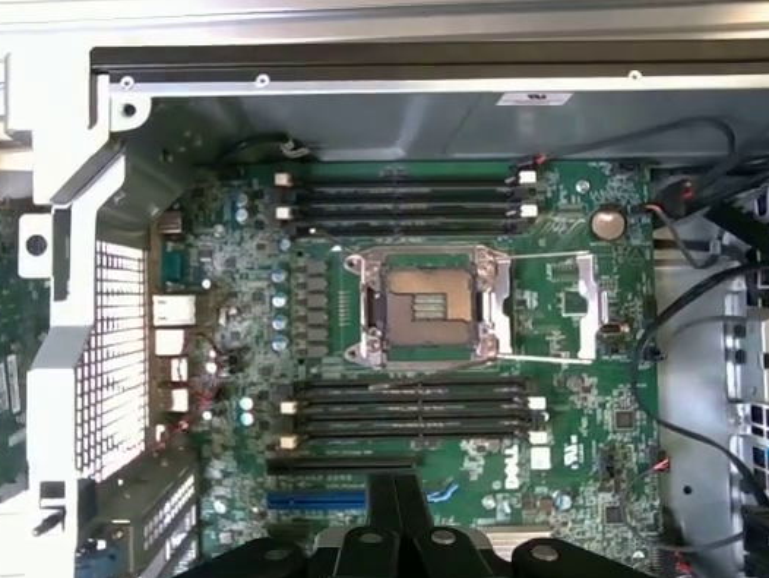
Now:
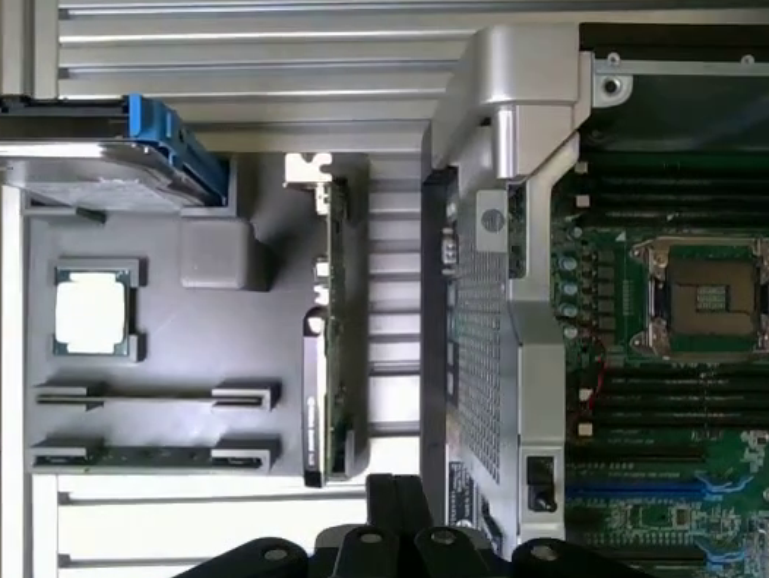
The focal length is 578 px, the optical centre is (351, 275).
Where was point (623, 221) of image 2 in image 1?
[341, 231]
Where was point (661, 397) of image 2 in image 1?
[378, 407]
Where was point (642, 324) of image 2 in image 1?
[358, 334]
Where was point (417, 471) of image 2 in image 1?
hidden
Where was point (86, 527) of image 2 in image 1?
out of view
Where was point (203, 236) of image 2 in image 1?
out of view
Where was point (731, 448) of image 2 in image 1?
[451, 457]
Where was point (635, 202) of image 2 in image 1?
[349, 212]
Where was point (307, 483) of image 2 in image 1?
out of view
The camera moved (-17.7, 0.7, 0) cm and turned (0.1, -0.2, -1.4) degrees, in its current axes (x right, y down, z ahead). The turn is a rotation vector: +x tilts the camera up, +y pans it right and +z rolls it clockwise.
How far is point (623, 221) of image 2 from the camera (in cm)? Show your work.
In image 1: (341, 231)
Lens distortion: small
With the camera's turn undone = (341, 231) rotated by (-0.1, 0.2, 1.4) degrees = (344, 232)
Parallax in x = 344 - 623 = -279 px
Pixels from centre = 344 - 351 = -7 px
Depth = (focal length * move right - pixels from centre * move ahead) / parallax = (578 * (-17.7) - (-7) * 0) / (-279) = (-10230.6 - 0) / (-279) = -10230.6 / (-279) = 36.7 cm
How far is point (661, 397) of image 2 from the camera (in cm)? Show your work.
In image 1: (378, 407)
Lens distortion: small
With the camera's turn undone = (378, 407) rotated by (-0.1, 0.2, 1.4) degrees = (377, 409)
Parallax in x = 377 - 661 = -284 px
Pixels from centre = 377 - 351 = 26 px
Depth = (focal length * move right - pixels from centre * move ahead) / parallax = (578 * (-17.7) - 26 * 0) / (-284) = (-10230.6 - 0) / (-284) = -10230.6 / (-284) = 36.0 cm
